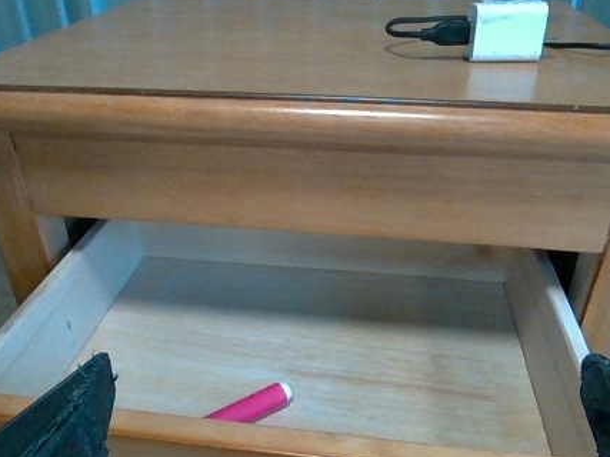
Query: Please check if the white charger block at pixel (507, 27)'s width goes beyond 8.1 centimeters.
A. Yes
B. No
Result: B
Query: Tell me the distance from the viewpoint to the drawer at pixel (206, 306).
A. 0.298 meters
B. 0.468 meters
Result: B
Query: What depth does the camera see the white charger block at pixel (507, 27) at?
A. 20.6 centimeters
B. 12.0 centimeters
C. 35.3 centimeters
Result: C
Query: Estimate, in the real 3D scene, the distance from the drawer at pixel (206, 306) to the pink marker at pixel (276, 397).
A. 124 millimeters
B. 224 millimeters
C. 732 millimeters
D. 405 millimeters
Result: A
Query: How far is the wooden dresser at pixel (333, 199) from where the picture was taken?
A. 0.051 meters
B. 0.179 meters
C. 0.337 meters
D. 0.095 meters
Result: C
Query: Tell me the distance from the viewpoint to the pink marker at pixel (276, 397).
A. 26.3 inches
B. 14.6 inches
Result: B
